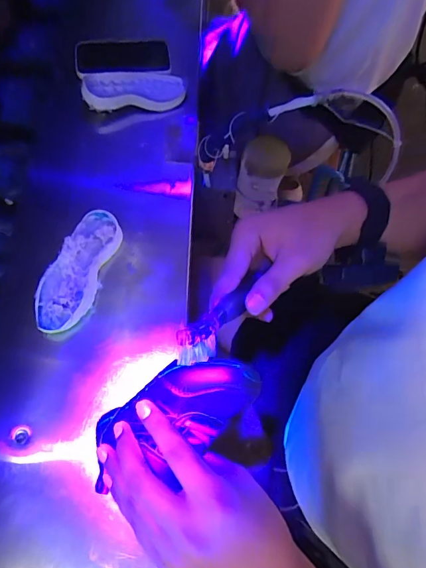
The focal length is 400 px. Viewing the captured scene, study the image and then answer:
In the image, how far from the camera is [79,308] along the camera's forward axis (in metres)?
0.50

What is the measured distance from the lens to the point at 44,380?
20.53 inches

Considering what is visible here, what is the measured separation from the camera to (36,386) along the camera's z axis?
0.52 metres

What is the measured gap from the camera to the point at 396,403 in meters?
0.33

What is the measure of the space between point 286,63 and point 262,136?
0.11m

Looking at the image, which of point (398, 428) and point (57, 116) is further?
point (57, 116)

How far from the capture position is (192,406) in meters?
0.28

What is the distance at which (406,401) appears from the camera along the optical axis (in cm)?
31.6

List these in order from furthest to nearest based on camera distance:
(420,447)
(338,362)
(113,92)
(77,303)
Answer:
1. (113,92)
2. (77,303)
3. (338,362)
4. (420,447)

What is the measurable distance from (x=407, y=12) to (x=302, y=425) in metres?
0.61

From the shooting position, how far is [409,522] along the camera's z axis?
0.29 meters

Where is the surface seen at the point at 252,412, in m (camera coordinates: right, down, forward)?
(0.058, 0.198, 0.597)

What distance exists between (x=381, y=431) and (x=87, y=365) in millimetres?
384

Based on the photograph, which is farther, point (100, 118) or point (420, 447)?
point (100, 118)

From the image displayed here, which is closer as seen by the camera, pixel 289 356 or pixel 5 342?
pixel 5 342

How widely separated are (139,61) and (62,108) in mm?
213

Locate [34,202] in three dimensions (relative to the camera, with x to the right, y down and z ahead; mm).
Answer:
(-291, -128, 661)

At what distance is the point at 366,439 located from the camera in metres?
0.35

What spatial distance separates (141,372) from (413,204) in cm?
40.6

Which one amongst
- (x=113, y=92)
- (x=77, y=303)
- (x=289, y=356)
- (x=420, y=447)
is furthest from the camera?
(x=113, y=92)

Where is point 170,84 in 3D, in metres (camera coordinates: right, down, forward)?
(-0.074, -0.328, 0.706)

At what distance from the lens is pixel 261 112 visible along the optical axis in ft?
1.76

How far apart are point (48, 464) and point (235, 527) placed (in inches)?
12.66
